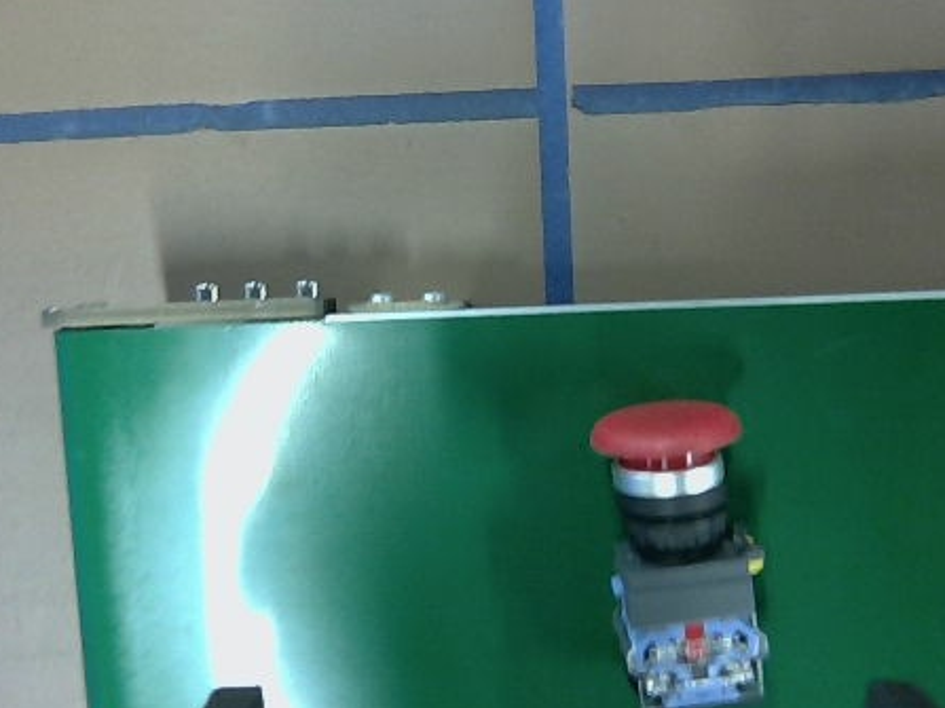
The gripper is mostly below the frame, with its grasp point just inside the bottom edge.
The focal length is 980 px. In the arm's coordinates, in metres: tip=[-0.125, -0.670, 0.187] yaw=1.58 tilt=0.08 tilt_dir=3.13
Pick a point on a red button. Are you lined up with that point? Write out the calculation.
Red button: at (658, 434)
Spot straight below the gripper: (544, 539)
Error right in the picture ≈ 0.030 m
Error up in the picture ≈ 0.032 m
Picture right, in the arm's axes = (cos(yaw), sin(yaw)) = (cos(1.58), sin(1.58)) = (-0.009, 1.000)
Picture up, in the arm's axes = (-sin(yaw), cos(yaw)) = (-1.000, -0.009)
Move = error right × picture right + error up × picture up = 0.030 × (-0.009, 1.000) + 0.032 × (-1.000, -0.009) = (-0.032, 0.030) m
Goal = tip + move = (-0.125, -0.670) + (-0.032, 0.030) = (-0.157, -0.640) m
Distance to move = √((-0.032)² + 0.030²) = 0.044 m
Lined up (within 0.02 m)? 0.044 ≥ 0.02, so no
